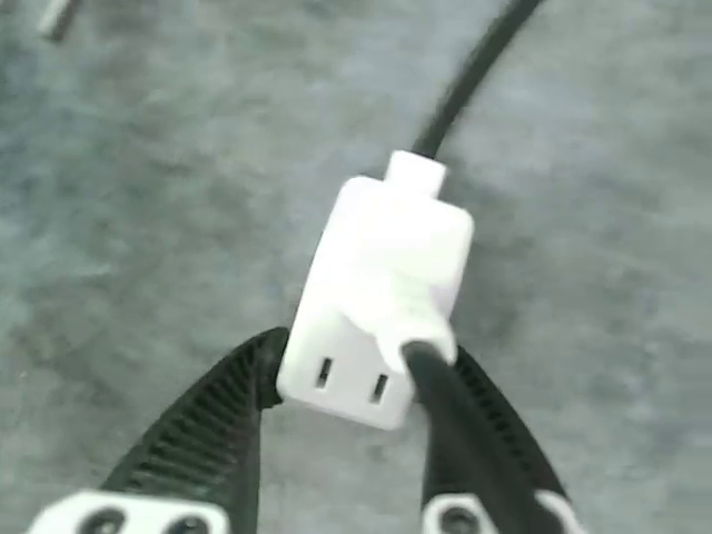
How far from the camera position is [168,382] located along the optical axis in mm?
138

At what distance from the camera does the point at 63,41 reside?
124mm

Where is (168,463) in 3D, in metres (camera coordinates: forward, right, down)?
(0.085, -0.031, 0.034)

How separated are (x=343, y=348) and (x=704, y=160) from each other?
3.64 inches

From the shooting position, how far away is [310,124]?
12.0 cm

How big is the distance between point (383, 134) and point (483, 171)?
0.025 m

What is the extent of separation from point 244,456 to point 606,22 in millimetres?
116

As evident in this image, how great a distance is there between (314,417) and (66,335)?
0.070 meters

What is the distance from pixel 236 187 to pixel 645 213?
98 mm

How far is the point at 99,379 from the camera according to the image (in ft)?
0.452

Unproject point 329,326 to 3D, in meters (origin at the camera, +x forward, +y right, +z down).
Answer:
(0.106, -0.004, 0.014)

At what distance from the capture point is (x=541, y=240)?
0.400ft

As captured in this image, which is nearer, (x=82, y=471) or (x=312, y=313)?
(x=312, y=313)

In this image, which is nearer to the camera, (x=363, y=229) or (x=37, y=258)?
(x=363, y=229)

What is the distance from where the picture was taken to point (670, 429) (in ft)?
0.427

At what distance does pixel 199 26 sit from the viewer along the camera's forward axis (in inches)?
4.71

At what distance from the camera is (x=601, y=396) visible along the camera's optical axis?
13.0cm

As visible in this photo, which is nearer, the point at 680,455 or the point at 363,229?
the point at 363,229

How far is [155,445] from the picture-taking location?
88 mm

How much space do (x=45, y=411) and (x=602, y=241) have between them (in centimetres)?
15.3

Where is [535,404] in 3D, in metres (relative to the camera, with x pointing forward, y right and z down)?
(0.131, 0.048, 0.037)
